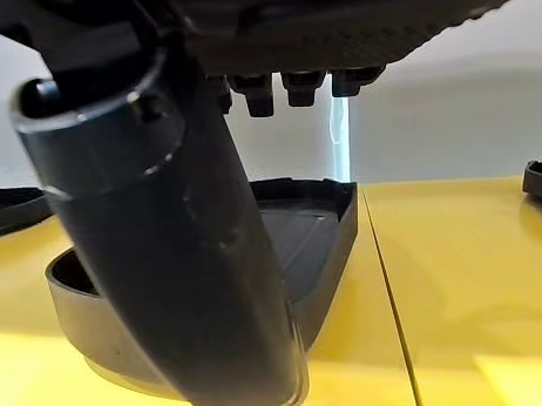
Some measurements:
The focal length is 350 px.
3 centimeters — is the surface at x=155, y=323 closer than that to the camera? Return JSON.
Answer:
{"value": false}
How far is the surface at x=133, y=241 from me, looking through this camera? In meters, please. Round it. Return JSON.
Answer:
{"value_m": 0.06}
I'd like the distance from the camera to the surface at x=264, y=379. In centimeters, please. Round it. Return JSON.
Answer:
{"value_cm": 8}
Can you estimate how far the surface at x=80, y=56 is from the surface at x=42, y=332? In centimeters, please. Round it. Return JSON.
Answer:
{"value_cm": 20}
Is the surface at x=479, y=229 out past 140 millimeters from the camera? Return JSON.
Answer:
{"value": true}
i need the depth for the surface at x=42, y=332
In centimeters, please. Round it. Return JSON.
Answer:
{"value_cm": 20}
